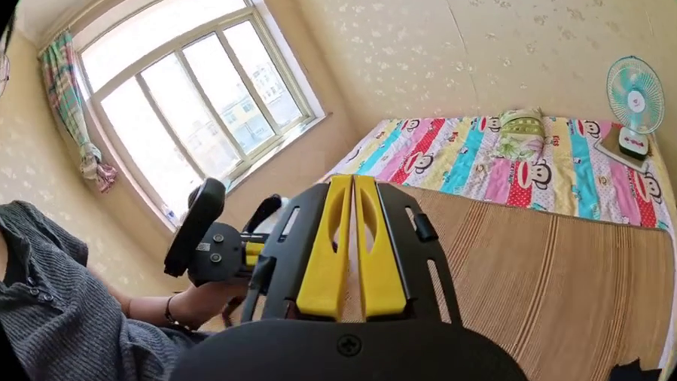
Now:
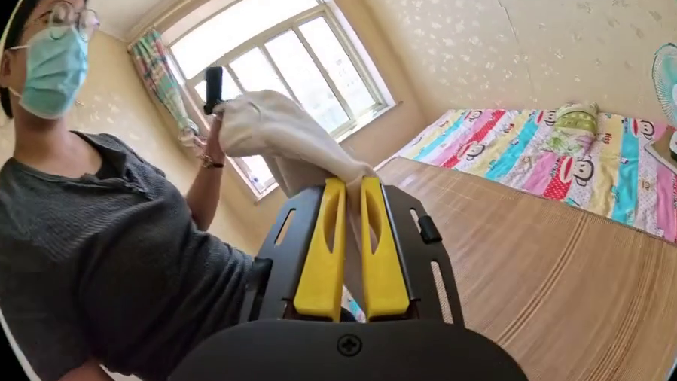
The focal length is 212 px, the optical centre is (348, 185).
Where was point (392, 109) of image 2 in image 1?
[322, 122]
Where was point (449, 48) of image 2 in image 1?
[389, 57]
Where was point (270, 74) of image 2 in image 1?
[186, 83]
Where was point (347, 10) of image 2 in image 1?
[279, 15]
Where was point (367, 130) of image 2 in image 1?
[295, 146]
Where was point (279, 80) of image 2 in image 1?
[196, 90]
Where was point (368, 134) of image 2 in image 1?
[295, 150]
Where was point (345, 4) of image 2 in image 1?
[277, 8]
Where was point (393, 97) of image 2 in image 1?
[323, 109]
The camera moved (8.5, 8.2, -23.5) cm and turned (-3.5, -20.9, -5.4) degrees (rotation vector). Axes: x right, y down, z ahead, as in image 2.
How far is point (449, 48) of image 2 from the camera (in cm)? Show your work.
In image 1: (389, 57)
Lens distortion: too large to triangulate
Depth by eye ≈ 163.3 cm
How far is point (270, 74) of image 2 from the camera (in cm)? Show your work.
In image 1: (186, 83)
Lens distortion: too large to triangulate
Depth by eye ≈ 228.8 cm
